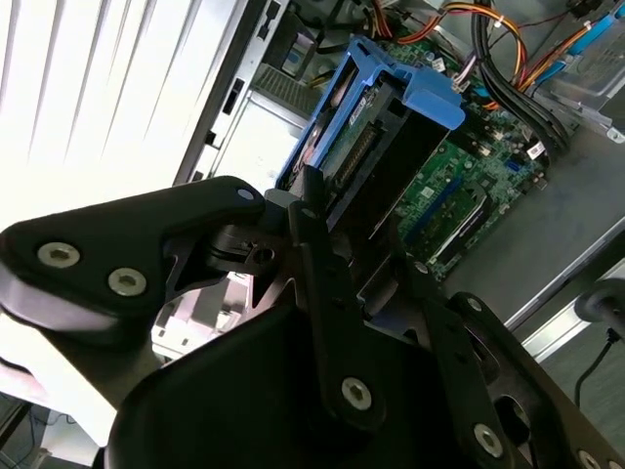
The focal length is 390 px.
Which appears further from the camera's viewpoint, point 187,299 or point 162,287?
point 187,299

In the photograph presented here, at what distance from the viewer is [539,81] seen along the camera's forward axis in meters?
0.352

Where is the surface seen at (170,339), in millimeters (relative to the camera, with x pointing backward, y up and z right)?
(-637, -177, -233)

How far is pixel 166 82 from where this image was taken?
42.4 centimetres

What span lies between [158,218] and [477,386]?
0.077 metres

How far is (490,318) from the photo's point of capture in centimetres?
11.4

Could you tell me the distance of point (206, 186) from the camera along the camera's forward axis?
10.4 centimetres

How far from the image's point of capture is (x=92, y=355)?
0.066 metres

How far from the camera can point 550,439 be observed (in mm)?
84

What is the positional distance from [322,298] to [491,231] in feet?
1.531

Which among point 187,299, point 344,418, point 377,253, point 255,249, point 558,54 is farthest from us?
point 187,299

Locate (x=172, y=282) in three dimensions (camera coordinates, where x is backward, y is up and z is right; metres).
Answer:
(-0.095, -0.012, -0.034)

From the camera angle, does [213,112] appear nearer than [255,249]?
No

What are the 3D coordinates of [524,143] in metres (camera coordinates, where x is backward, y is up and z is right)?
(-0.429, 0.100, 0.239)

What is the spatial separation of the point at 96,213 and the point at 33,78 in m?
0.463

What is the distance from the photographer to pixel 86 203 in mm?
504

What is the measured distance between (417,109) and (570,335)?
25.66 inches

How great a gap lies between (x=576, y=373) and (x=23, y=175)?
239.4 centimetres

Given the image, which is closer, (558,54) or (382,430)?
(382,430)

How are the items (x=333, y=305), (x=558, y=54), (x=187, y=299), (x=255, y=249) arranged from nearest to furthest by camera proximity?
(x=333, y=305) → (x=255, y=249) → (x=558, y=54) → (x=187, y=299)

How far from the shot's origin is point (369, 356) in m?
0.074

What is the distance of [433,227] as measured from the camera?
0.453 metres

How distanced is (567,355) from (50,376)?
7.583 feet
